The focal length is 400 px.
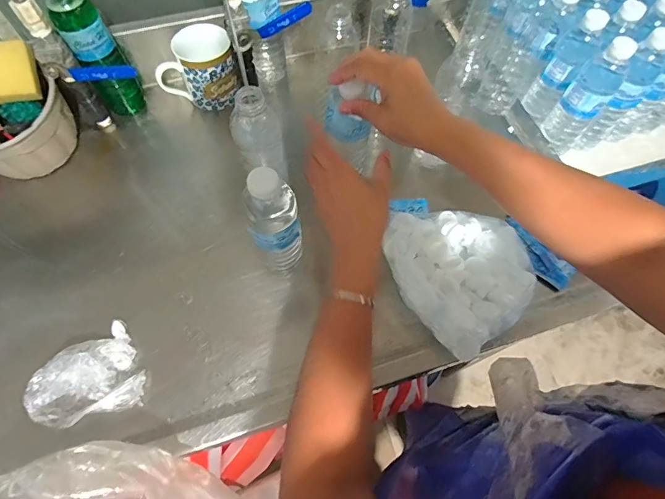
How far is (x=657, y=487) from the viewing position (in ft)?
0.674

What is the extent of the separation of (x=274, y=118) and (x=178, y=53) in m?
0.269

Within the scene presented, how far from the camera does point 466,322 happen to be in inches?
18.71

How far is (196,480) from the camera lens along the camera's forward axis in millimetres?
426

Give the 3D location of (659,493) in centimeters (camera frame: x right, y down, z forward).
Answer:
(16.8, 12.6, 20.4)

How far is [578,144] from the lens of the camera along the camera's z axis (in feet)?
2.316

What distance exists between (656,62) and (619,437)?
24.60 inches

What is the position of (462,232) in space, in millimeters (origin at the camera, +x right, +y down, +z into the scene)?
(176, -23, 536)

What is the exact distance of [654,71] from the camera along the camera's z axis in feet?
1.923

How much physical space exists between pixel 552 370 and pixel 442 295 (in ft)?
3.851

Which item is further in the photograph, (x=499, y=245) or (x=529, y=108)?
(x=529, y=108)

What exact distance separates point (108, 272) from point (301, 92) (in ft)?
1.521

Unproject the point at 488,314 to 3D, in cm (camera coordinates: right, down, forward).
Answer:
(19.1, 7.9, 48.4)

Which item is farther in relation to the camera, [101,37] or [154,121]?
[154,121]

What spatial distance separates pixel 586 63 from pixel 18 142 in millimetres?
817

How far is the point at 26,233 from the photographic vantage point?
601mm

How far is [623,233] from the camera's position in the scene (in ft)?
1.103

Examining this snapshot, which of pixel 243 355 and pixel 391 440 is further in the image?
pixel 391 440

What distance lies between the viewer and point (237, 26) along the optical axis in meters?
0.570

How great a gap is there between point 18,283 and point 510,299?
662 mm

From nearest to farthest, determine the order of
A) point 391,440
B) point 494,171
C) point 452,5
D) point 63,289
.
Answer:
point 494,171, point 63,289, point 452,5, point 391,440

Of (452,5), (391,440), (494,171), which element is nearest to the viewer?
(494,171)

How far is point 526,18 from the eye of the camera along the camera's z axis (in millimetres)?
617
